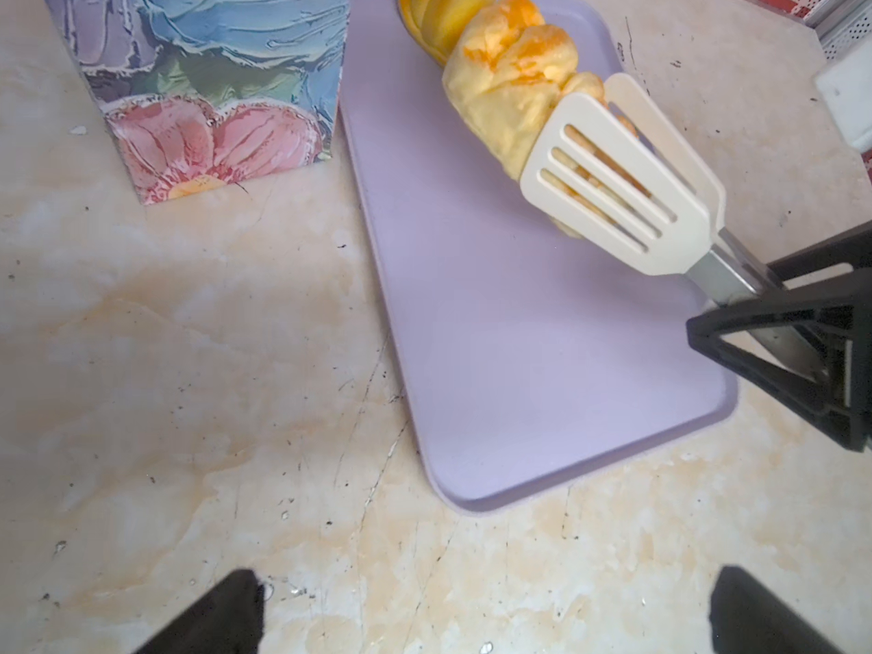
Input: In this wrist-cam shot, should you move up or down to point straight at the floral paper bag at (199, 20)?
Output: Up.
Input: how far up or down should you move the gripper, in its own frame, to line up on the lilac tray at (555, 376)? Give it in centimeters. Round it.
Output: Down by 8 cm.
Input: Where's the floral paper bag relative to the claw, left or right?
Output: Left.
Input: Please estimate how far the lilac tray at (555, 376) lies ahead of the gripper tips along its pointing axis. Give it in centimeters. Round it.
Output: 21 cm.
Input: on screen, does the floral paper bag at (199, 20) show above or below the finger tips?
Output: Above.
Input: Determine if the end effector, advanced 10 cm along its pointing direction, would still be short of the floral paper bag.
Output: Yes.
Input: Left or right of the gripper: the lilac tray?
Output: Right.
